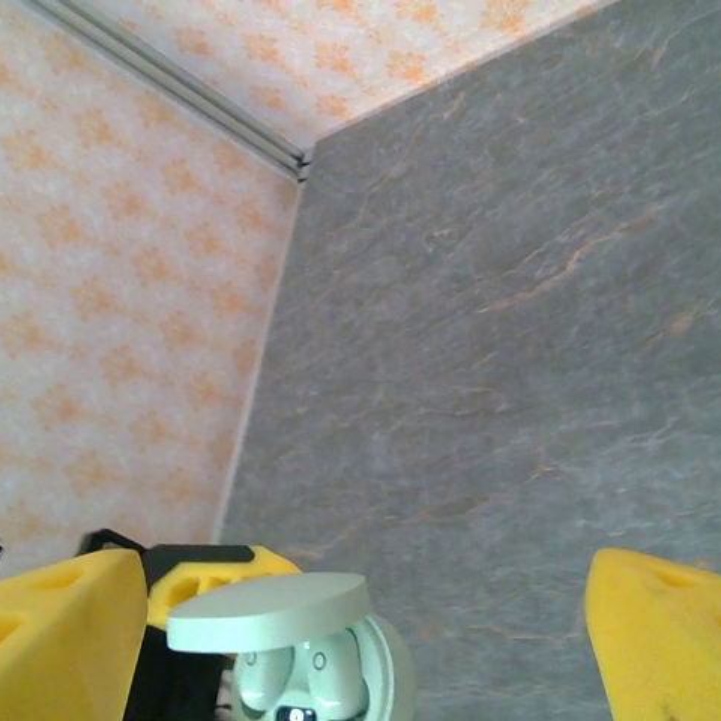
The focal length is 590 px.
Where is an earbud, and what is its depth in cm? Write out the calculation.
Position in the image: (335, 679)
Edges: (308, 683), (361, 672)
Span in the image = √((361 - 308)² + (683 - 672)²) = 54 px
Actual span ≈ 1.4 cm
Distance from the camera = focal length · actual span / span in the image = 590 · 1.4 / 54 = 15.3 cm
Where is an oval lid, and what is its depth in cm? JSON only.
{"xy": [272, 612], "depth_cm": 13.7}
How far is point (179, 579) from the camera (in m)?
0.190
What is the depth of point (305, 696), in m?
0.152
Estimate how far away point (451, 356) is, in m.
0.580
